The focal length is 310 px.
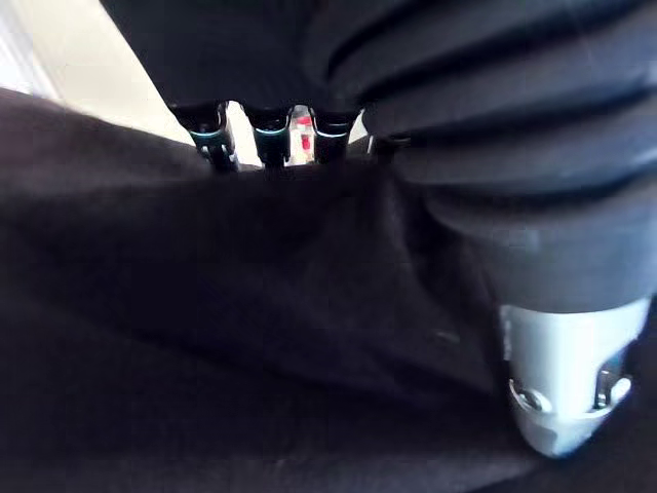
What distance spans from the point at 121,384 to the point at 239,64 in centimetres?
7.4

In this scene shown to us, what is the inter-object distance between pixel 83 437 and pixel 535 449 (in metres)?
0.099

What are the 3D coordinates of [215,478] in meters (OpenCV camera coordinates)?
(-0.030, 0.054, 0.076)

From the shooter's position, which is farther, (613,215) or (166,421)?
(166,421)

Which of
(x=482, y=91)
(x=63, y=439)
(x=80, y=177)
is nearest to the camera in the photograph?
(x=482, y=91)

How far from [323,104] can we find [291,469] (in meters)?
0.080

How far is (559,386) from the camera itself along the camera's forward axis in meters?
0.063

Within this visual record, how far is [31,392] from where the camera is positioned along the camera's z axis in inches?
2.59

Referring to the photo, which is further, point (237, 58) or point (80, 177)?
point (80, 177)

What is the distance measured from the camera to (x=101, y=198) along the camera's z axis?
94 millimetres

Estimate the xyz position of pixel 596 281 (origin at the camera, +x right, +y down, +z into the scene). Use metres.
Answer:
(0.058, 0.006, 0.068)

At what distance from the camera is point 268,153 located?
14.0cm

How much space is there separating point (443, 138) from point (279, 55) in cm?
3.4

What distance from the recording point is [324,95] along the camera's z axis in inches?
2.47

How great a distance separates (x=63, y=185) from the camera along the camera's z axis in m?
0.096

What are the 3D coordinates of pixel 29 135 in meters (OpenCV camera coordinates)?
(-0.108, -0.043, 0.107)

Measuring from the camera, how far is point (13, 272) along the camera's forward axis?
0.265 ft

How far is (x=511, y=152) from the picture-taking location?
4.6 centimetres

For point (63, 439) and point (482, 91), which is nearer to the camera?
point (482, 91)

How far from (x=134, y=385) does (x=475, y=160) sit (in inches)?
3.28

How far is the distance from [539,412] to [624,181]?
52 millimetres

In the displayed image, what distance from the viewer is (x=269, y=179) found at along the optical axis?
10.5cm

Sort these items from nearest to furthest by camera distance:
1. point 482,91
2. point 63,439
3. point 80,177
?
1. point 482,91
2. point 63,439
3. point 80,177
